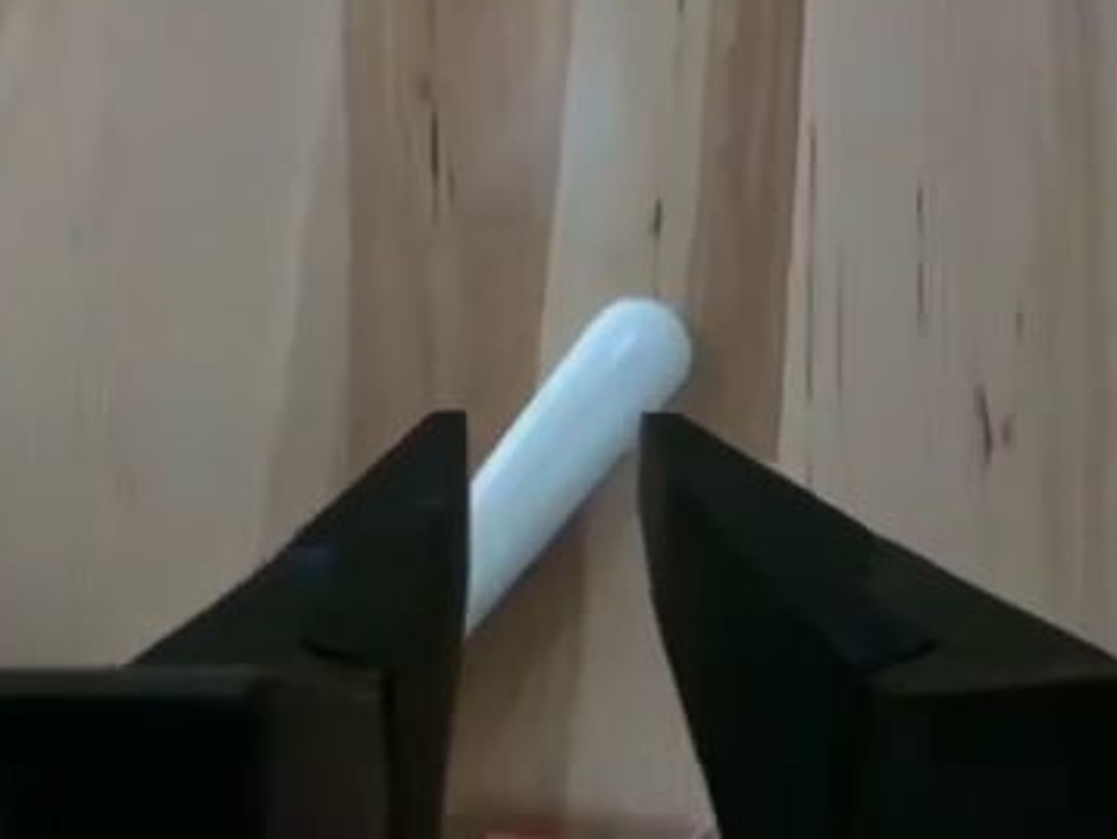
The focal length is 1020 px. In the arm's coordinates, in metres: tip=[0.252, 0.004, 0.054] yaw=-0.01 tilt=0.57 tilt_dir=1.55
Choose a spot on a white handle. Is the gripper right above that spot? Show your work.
White handle: at (583, 408)
Going straight down, the gripper lands at: (533, 479)
Offset right in the picture ≈ 0.009 m
Offset up in the picture ≈ 0.011 m
Picture right, in the arm's axes = (cos(yaw), sin(yaw)) = (cos(-0.01), sin(-0.01)) = (1.000, -0.010)
Picture up, in the arm's axes = (-sin(yaw), cos(yaw)) = (0.010, 1.000)
Move = offset right · picture right + offset up · picture up = 0.009 · (1.000, -0.010) + 0.011 · (0.010, 1.000) = (0.009, 0.011) m
Goal = tip + move = (0.252, 0.004) + (0.009, 0.011) = (0.261, 0.015) m
Length of the move = √(0.009² + 0.011²) = 0.014 m
Lined up (within 0.02 m)? 0.014 < 0.02, so yes
